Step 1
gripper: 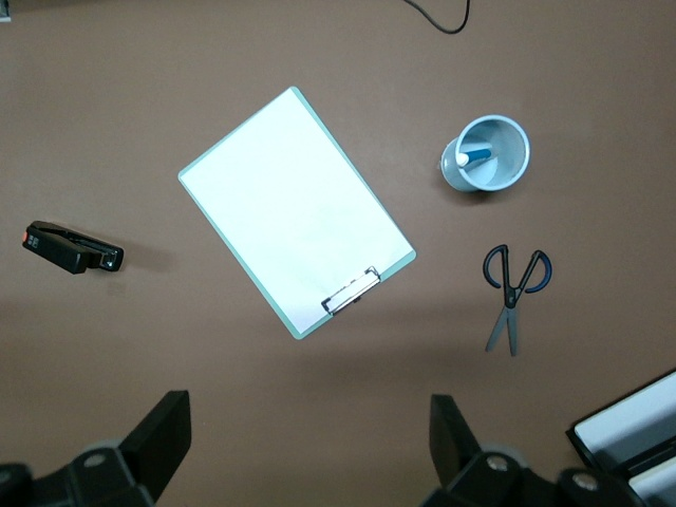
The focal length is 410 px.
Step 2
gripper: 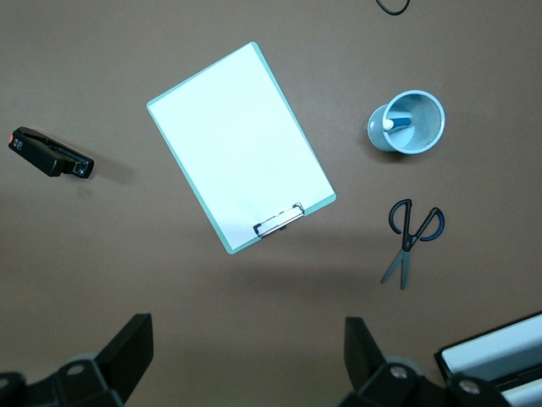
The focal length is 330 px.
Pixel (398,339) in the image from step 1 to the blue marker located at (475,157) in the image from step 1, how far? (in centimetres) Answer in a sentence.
I'd say 27.9cm.
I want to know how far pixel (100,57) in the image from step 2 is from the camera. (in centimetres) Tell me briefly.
57.4cm.
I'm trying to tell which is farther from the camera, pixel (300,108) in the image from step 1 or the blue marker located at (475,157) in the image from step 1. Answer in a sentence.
It would be pixel (300,108) in the image from step 1.
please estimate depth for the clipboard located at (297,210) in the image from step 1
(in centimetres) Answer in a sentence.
The camera is 60.4cm from the clipboard located at (297,210) in the image from step 1.
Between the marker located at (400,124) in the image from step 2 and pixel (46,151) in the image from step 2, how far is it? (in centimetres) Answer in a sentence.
That's roughly 55.8cm.
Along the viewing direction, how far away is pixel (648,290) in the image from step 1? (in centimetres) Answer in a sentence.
I'd say 58.5cm.
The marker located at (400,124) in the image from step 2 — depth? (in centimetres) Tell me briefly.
49.9cm, roughly.
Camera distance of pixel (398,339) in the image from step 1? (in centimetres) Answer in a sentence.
That's 60.9cm.
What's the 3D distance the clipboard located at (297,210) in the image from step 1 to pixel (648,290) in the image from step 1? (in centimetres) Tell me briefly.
Straight line: 52.2cm.
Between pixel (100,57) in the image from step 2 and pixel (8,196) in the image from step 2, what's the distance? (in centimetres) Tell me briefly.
Close to 31.3cm.
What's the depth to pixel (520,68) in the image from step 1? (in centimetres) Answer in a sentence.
Pixel (520,68) in the image from step 1 sits about 57.6cm away.
